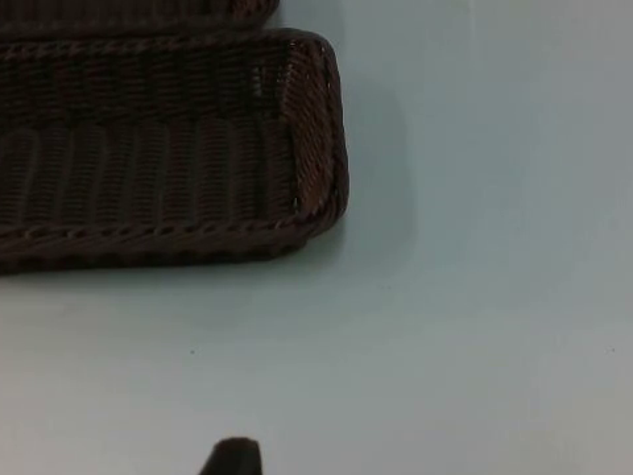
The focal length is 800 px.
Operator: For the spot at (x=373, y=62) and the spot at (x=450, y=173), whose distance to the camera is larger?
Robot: the spot at (x=373, y=62)
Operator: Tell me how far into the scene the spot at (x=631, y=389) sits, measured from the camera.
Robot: approx. 43.7 cm
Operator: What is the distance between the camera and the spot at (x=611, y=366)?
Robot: approx. 44.8 cm
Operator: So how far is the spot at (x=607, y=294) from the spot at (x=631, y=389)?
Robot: approx. 6.5 cm
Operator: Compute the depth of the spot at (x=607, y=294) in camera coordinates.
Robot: approx. 48.1 cm
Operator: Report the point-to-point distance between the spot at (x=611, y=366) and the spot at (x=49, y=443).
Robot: approx. 30.9 cm
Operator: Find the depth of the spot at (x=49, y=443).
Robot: approx. 42.6 cm
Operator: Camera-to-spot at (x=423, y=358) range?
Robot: approx. 45.5 cm
